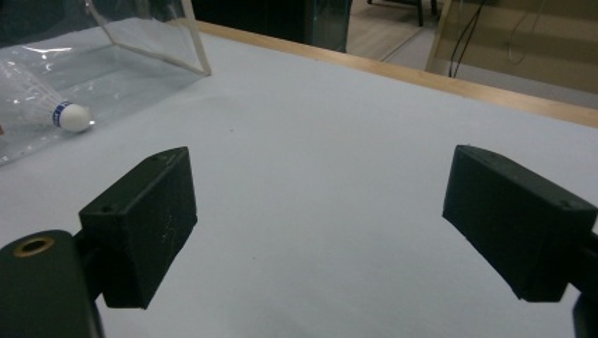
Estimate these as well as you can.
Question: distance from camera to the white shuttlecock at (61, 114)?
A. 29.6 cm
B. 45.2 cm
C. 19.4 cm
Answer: A

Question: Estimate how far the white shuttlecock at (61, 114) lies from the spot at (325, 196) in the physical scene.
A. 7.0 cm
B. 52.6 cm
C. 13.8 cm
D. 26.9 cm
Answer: D

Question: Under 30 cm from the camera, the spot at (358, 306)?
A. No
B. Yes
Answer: B

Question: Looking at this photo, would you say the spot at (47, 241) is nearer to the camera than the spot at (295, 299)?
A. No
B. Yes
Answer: B

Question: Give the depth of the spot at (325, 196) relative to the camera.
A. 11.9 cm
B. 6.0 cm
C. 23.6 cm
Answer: C

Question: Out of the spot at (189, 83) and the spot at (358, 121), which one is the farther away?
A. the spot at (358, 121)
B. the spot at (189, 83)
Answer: B

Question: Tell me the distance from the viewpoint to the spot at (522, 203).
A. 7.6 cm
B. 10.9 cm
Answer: A

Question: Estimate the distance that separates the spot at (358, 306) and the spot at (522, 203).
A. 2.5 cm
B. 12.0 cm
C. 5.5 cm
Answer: B

